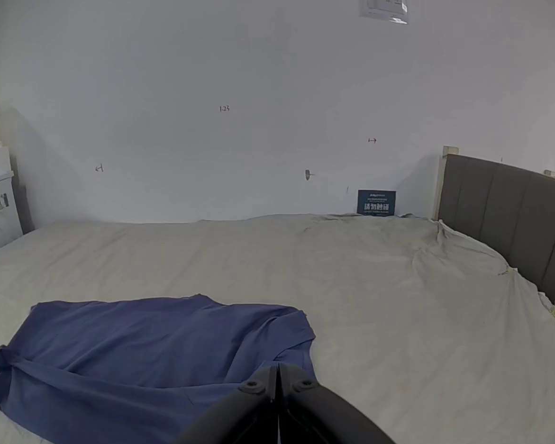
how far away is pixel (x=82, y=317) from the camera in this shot roughly 45 cm
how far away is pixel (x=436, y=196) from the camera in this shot roughly 107 cm
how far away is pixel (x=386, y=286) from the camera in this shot roughly 56 cm
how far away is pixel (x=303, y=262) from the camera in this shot roughly 70 cm
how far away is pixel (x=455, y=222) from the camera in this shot roughly 89 cm
